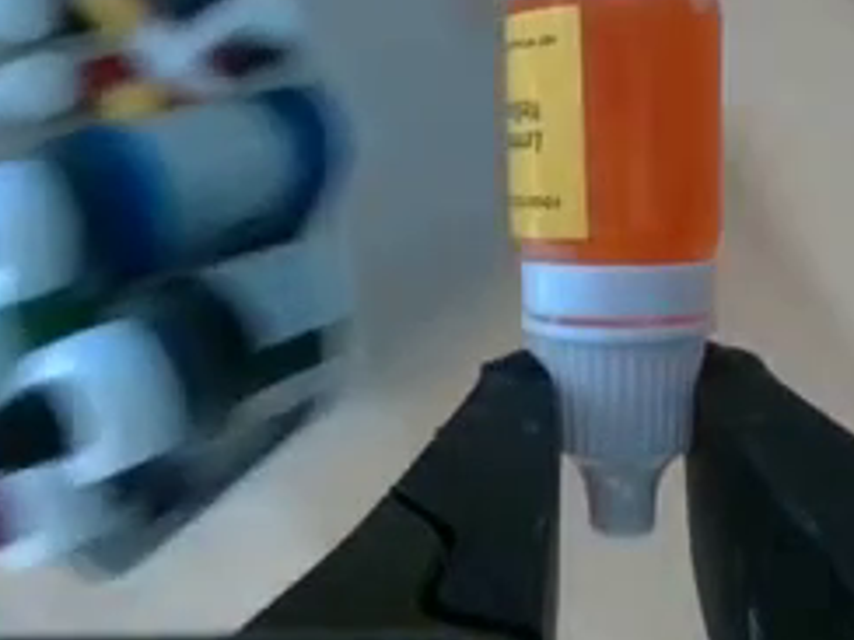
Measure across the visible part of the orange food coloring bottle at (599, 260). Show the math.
True span: about 1.6 cm
Opposite edges: (523, 260), (712, 260)
Span in the image = 712 - 523 = 189 px
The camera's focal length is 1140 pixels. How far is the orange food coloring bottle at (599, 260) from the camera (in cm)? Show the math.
Depth = focal length * true span / span in the image = 1140 * 1.6 / 189 = 9.7 cm
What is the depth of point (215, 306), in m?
0.221
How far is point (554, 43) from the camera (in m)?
0.094
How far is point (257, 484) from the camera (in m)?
0.344
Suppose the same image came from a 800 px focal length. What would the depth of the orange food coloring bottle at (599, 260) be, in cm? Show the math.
Depth = focal length * true span / span in the image = 800 * 1.6 / 189 = 6.8 cm
